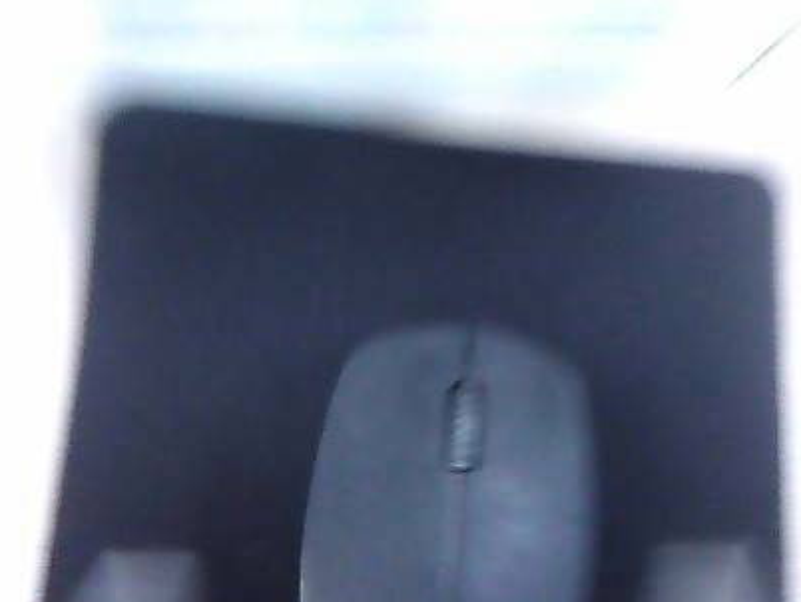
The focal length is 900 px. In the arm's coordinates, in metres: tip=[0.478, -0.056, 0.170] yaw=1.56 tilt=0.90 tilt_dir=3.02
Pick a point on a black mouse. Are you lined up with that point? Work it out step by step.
Black mouse: pixel (425, 489)
Spot straight below the gripper: (398, 540)
Offset right in the picture ~ 0.005 m
Offset up in the picture ~ 0.010 m
Picture right, in the arm's axes = (cos(yaw), sin(yaw)) = (cos(1.56), sin(1.56)) = (0.011, 1.000)
Picture up, in the arm's axes = (-sin(yaw), cos(yaw)) = (-1.000, 0.011)
Move = offset right * picture right + offset up * picture up = 0.005 * (0.011, 1.000) + 0.010 * (-1.000, 0.011) = (-0.010, 0.005) m
New position = tip + move = (0.478, -0.056) + (-0.010, 0.005) = (0.468, -0.051) m
Distance to move = sqrt((-0.010)**2 + 0.005**2) = 0.011 m
Lined up (within 0.02 m)? 0.011 < 0.02, so yes
